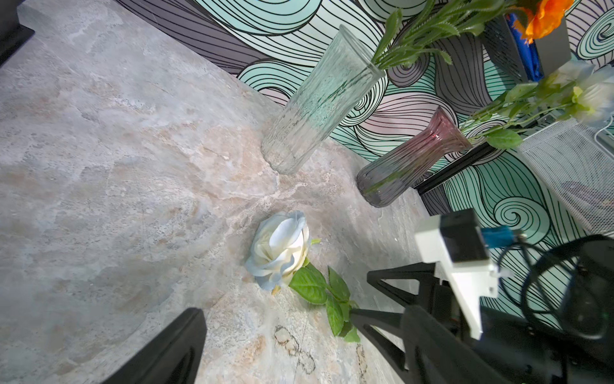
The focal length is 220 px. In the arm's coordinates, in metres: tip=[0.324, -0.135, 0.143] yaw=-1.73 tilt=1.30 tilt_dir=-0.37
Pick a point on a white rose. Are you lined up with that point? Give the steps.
White rose: at (280, 245)
Where the gripper would land, going straight down: (203, 363)
Offset right in the picture ~ 0.034 m
Offset up in the picture ~ 0.090 m
Picture right, in the arm's axes = (cos(yaw), sin(yaw)) = (cos(-1.73), sin(-1.73)) = (-0.159, -0.987)
Picture up, in the arm's axes = (-sin(yaw), cos(yaw)) = (0.987, -0.159)
Move = offset right * picture right + offset up * picture up = 0.034 * (-0.159, -0.987) + 0.090 * (0.987, -0.159) = (0.083, -0.048) m
Goal = tip + move = (0.324, -0.135) + (0.083, -0.048) = (0.407, -0.183) m
Distance to move = sqrt(0.083**2 + (-0.048)**2) = 0.096 m
Lined up (within 0.02 m)? 0.096 >= 0.02, so no
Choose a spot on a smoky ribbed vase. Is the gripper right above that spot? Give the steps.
Smoky ribbed vase: at (344, 76)
Where the gripper would land, going straight down: (203, 363)
Offset right in the picture ~ 0.037 m
Offset up in the picture ~ 0.251 m
Picture right, in the arm's axes = (cos(yaw), sin(yaw)) = (cos(-1.73), sin(-1.73)) = (-0.159, -0.987)
Picture up, in the arm's axes = (-sin(yaw), cos(yaw)) = (0.987, -0.159)
Move = offset right * picture right + offset up * picture up = 0.037 * (-0.159, -0.987) + 0.251 * (0.987, -0.159) = (0.242, -0.076) m
Goal = tip + move = (0.324, -0.135) + (0.242, -0.076) = (0.566, -0.211) m
Distance to move = sqrt(0.242**2 + (-0.076)**2) = 0.254 m
Lined up (within 0.02 m)? 0.254 >= 0.02, so no
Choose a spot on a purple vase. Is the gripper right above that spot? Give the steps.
Purple vase: at (384, 179)
Where the gripper would land, going straight down: (203, 363)
Offset right in the picture ~ 0.279 m
Offset up in the picture ~ 0.328 m
Picture right, in the arm's axes = (cos(yaw), sin(yaw)) = (cos(-1.73), sin(-1.73)) = (-0.159, -0.987)
Picture up, in the arm's axes = (-sin(yaw), cos(yaw)) = (0.987, -0.159)
Move = offset right * picture right + offset up * picture up = 0.279 * (-0.159, -0.987) + 0.328 * (0.987, -0.159) = (0.279, -0.328) m
Goal = tip + move = (0.324, -0.135) + (0.279, -0.328) = (0.603, -0.463) m
Distance to move = sqrt(0.279**2 + (-0.328)**2) = 0.431 m
Lined up (within 0.02 m)? 0.431 >= 0.02, so no
